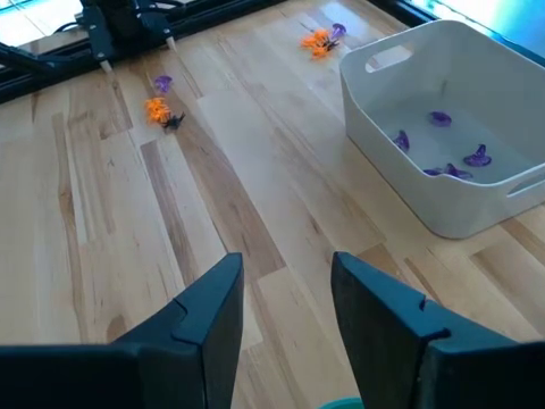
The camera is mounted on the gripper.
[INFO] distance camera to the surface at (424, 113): 40.8 centimetres.
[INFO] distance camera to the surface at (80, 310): 31.7 centimetres.
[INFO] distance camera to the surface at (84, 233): 36.9 centimetres.
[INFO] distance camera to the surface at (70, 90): 53.8 centimetres.
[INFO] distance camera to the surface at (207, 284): 8.1 centimetres.
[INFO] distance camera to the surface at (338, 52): 50.8 centimetres.
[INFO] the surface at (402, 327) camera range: 6.6 centimetres.
